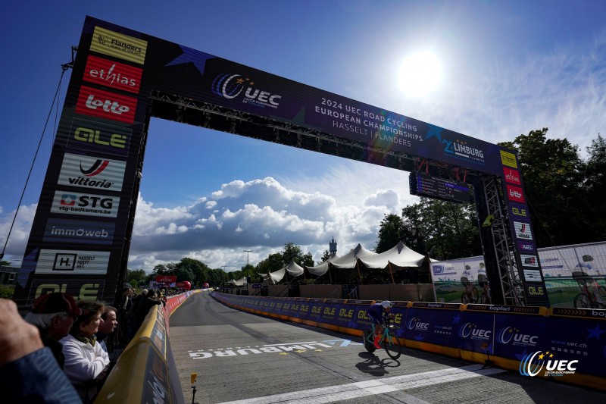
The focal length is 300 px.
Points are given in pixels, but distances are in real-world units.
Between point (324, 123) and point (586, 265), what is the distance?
45.2ft

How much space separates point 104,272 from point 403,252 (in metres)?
21.3

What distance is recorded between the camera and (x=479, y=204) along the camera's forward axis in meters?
17.0

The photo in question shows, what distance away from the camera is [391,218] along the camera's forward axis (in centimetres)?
5628

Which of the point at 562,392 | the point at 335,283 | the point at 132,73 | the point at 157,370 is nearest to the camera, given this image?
the point at 157,370

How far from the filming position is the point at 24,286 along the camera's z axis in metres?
7.07

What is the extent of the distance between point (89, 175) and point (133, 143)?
1.52 m

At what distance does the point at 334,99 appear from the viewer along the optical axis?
534 inches

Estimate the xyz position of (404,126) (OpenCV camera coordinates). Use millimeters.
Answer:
(5089, -3746, 14961)

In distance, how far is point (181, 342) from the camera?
9.80m

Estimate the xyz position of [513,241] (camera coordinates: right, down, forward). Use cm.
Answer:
(1077, 201, 1530)

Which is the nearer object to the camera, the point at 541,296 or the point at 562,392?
the point at 562,392

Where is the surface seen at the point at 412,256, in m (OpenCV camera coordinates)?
(8.67, 4.32, 23.72)

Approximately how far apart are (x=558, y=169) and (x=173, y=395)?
37.9 m

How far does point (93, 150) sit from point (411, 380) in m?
9.87

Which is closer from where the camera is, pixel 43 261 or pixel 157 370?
pixel 157 370

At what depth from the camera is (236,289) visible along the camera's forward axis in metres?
56.2

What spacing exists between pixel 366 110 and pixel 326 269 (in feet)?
58.2

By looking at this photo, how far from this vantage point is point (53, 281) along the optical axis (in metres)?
7.39

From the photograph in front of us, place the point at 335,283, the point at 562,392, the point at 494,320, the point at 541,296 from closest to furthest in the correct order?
the point at 562,392 → the point at 494,320 → the point at 541,296 → the point at 335,283

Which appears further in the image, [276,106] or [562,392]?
[276,106]

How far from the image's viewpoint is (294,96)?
41.5 ft

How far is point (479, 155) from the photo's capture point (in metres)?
16.7
